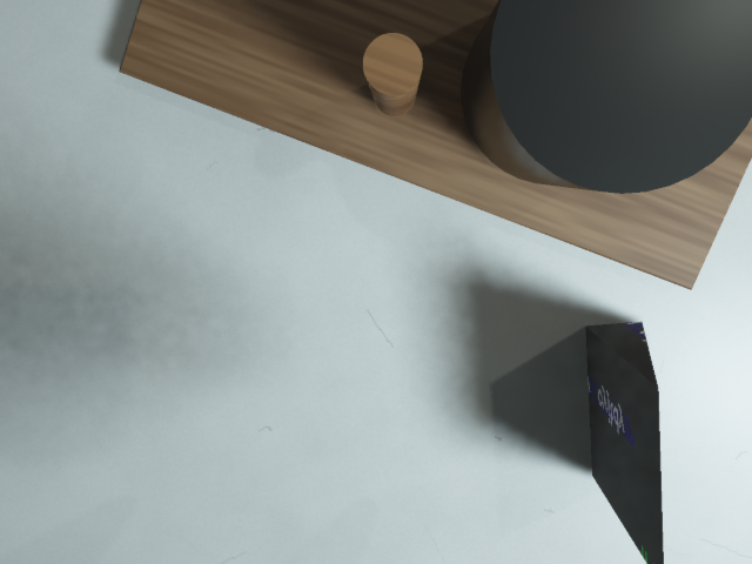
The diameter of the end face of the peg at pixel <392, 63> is 1.1 centimetres.
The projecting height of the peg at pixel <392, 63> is 5.7 centimetres.
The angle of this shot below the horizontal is 81 degrees.
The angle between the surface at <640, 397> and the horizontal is 90 degrees.
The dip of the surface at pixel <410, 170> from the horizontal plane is 0 degrees.
